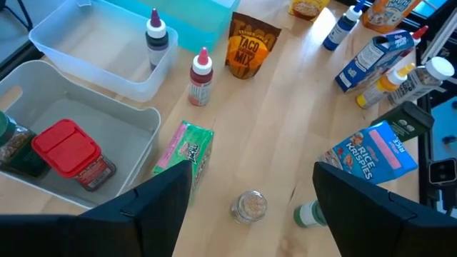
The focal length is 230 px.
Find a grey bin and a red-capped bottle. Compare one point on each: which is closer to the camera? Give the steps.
Grey bin: pixel (121, 126), depth ≈ 36.5 cm
Red-capped bottle: pixel (202, 63), depth ≈ 32.8 cm
Depths: 32.8 < 36.5
Answer: red-capped bottle
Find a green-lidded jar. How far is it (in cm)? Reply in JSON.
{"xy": [308, 215], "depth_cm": 31.8}
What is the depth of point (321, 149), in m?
0.421
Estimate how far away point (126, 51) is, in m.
0.430
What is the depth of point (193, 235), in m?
0.322
